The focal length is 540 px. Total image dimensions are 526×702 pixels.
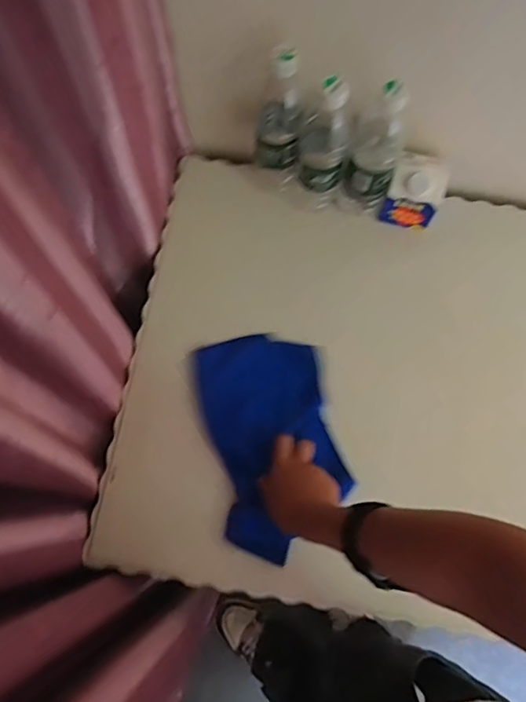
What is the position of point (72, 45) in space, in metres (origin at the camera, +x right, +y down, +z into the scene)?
(-0.156, -0.251, 0.445)

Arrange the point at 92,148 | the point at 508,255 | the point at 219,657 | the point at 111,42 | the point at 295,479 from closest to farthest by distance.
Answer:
1. the point at 111,42
2. the point at 92,148
3. the point at 295,479
4. the point at 508,255
5. the point at 219,657

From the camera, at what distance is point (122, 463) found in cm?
70.0

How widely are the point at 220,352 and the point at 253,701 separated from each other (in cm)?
81.2

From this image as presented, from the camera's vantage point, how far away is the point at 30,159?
0.50 metres

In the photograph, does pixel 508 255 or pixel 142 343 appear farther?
pixel 508 255

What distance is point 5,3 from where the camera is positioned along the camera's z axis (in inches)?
15.03

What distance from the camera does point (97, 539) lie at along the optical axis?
0.66 meters

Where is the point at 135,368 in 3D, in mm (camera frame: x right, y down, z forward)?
(-171, 24, 728)

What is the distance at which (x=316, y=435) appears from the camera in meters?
0.70

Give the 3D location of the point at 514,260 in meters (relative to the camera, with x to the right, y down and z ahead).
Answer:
(0.392, -0.141, 0.846)

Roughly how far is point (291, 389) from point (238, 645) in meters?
0.72

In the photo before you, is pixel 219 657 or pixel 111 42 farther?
pixel 219 657

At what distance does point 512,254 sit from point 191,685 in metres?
1.02

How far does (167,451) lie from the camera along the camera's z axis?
714mm

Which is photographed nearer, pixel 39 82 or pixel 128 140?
pixel 39 82

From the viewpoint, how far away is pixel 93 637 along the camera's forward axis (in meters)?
0.45

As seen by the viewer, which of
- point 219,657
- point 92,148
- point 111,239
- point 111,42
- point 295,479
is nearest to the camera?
point 111,42

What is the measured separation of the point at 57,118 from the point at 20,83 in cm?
5.3

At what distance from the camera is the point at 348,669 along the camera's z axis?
2.324ft

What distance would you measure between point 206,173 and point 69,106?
0.34m

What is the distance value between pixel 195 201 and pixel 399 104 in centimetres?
33.2

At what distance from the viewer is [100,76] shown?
484 millimetres
